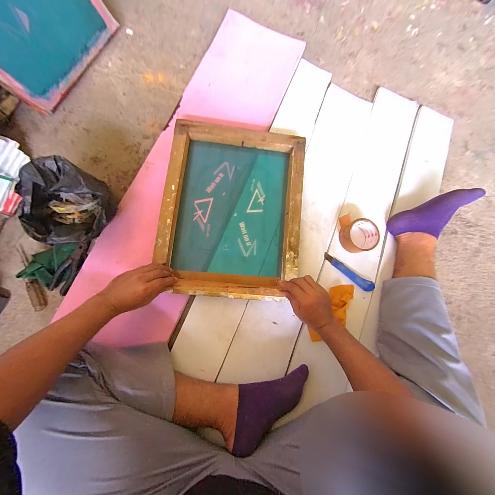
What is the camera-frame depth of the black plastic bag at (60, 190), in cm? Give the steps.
Edges: (19, 206), (117, 206)
True span parallel to the image plane: about 22.9 cm
Span in the image = 117 - 19 = 98 px
Focal length: about 210 px
Distance from the camera = focal length * true span / span in the image = 210 * 22.9 / 98 = 49.1 cm
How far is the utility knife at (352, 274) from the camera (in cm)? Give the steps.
Edges: (324, 258), (373, 290)
True span parallel to the image plane: about 16.8 cm
Span in the image = sqrt((373 - 324)^2 + (290 - 258)^2) = 59 px
Distance from the camera = focal length * true span / span in the image = 210 * 16.8 / 59 = 59.8 cm
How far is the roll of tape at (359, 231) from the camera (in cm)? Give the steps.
Edges: (338, 233), (379, 233)
True span parallel to the image plane: about 11.7 cm
Span in the image = 379 - 338 = 41 px
Distance from the camera = focal length * true span / span in the image = 210 * 11.7 / 41 = 59.9 cm
